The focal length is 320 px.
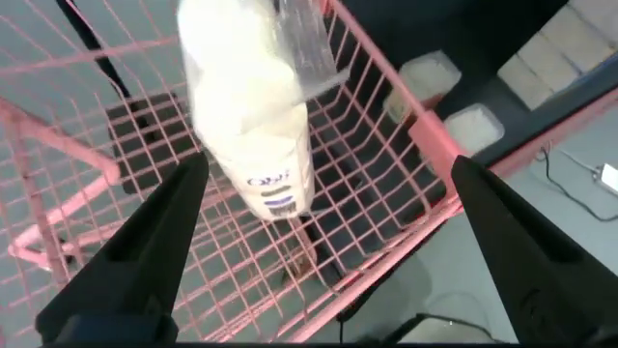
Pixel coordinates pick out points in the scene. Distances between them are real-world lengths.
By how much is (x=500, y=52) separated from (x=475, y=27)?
0.246 ft

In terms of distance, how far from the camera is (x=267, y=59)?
20.8 cm

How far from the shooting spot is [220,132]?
0.194m

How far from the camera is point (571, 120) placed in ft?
1.952

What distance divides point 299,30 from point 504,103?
1.776 ft

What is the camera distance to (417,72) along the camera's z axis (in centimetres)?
47.2

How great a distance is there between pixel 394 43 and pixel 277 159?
19.56 inches

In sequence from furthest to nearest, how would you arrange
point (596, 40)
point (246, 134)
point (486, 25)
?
1. point (486, 25)
2. point (596, 40)
3. point (246, 134)

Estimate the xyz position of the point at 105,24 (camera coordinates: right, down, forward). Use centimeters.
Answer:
(-74.4, -57.6, 116.6)

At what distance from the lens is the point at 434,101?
48.4 centimetres

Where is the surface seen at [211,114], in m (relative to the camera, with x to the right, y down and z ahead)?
(-0.059, -0.041, 0.197)

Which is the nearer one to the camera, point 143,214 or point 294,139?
point 143,214

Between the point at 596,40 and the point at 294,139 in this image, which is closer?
the point at 294,139

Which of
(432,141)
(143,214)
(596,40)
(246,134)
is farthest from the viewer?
(596,40)

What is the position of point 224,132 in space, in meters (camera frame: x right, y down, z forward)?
(-0.050, -0.029, 0.194)

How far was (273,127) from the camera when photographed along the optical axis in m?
0.196

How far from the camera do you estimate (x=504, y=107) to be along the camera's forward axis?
1.943 feet

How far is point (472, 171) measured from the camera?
0.112 meters

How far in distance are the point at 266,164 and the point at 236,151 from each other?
0.076ft

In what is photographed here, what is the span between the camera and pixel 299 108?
203mm

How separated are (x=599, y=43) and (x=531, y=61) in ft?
0.304

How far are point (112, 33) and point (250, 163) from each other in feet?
4.209

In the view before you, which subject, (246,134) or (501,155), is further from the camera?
(501,155)
